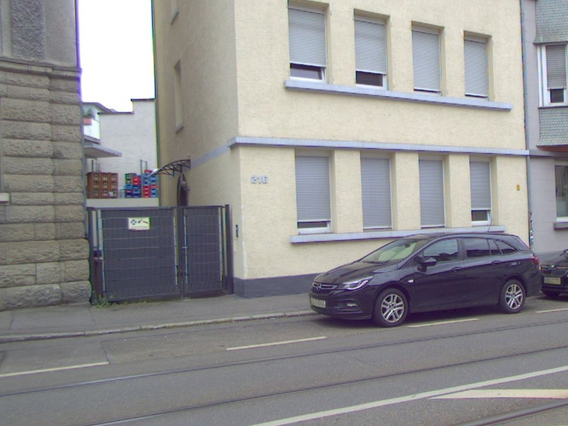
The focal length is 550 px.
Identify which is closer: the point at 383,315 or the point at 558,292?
the point at 383,315

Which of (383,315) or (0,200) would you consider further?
(0,200)

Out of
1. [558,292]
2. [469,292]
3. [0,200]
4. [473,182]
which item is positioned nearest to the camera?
[469,292]

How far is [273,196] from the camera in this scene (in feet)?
40.0

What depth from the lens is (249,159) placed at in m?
12.0

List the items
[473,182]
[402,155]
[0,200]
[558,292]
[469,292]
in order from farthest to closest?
[473,182]
[402,155]
[558,292]
[0,200]
[469,292]

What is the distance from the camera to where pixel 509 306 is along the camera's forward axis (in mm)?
9678

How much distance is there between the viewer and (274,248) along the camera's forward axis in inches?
480

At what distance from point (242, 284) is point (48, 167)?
13.8 feet

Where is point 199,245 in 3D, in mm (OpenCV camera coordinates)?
(-1782, 675, 12341)

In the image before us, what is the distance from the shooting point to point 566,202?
16.1m

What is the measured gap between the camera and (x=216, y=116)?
13.2 meters

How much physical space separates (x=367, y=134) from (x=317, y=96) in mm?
1528

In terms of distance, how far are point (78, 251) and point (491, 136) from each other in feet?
34.8

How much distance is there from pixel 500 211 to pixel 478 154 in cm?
170

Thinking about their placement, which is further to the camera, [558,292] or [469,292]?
[558,292]

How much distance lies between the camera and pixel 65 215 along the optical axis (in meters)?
11.2

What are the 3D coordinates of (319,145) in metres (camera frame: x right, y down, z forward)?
(0.84, -1.48, 12.65)

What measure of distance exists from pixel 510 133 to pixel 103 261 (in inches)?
432

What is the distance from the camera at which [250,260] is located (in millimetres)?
11955

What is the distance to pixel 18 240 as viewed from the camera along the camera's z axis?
10.7m

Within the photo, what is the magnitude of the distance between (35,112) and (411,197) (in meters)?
8.28

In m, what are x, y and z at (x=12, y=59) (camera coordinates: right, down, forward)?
(-4.76, -2.64, 10.75)
